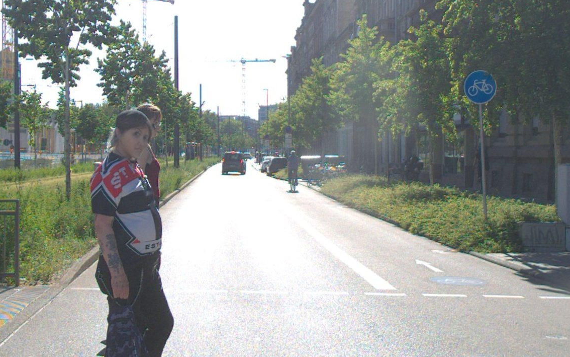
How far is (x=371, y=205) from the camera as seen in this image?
957 inches

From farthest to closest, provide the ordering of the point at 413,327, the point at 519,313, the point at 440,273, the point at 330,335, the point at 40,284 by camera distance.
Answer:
the point at 440,273
the point at 40,284
the point at 519,313
the point at 413,327
the point at 330,335

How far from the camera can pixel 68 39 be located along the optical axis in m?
15.9

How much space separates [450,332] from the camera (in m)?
7.52

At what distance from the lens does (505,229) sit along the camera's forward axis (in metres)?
14.9

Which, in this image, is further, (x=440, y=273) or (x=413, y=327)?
(x=440, y=273)

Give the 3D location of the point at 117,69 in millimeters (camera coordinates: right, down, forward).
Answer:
(-5326, -3310, 25480)

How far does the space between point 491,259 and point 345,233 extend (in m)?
4.47

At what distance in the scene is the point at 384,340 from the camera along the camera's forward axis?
7.13m

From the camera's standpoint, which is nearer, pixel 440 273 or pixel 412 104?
pixel 440 273

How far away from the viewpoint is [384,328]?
753 centimetres

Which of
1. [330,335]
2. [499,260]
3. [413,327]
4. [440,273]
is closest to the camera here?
[330,335]

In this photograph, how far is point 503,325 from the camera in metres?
7.68

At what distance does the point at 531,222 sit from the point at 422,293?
5.69 meters

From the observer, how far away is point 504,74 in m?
15.1

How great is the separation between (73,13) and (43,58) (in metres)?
1.76

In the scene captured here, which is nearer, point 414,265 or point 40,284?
point 40,284

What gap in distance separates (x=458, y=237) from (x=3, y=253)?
8.51 metres

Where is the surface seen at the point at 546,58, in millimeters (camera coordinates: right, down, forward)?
(4657, -2037, 14673)

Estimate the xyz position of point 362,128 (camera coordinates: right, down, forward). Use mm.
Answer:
(6196, -3819, 65787)

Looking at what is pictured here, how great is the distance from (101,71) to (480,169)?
15.0 metres

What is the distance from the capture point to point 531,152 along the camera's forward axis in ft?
95.8

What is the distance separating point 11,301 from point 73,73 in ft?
29.4
